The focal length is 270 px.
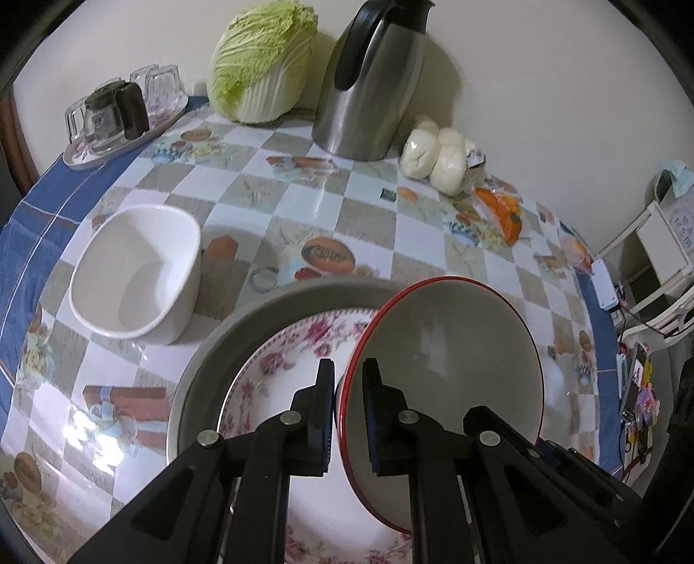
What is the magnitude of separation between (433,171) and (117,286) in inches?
16.16

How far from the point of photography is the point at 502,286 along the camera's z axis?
1.011 ft

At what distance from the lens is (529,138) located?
14.17 inches

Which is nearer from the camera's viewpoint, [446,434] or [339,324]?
[446,434]

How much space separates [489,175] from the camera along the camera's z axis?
17.53 inches

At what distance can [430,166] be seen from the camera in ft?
1.08

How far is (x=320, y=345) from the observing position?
17.5 centimetres

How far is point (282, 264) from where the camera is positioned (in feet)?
0.80

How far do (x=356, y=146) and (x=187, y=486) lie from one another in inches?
15.58

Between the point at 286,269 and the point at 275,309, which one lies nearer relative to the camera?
the point at 275,309

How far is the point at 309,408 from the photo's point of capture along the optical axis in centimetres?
8.5

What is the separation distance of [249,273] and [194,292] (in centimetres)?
6.3

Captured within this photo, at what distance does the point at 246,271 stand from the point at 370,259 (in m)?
0.12

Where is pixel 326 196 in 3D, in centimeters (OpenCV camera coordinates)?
(-2.3, -12.0, 29.6)

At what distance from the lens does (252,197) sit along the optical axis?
0.27 m

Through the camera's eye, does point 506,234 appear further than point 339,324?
Yes

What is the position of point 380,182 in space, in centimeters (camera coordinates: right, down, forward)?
(4.7, -15.7, 33.7)

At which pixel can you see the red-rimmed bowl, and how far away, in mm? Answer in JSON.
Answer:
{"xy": [446, 348], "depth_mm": 147}
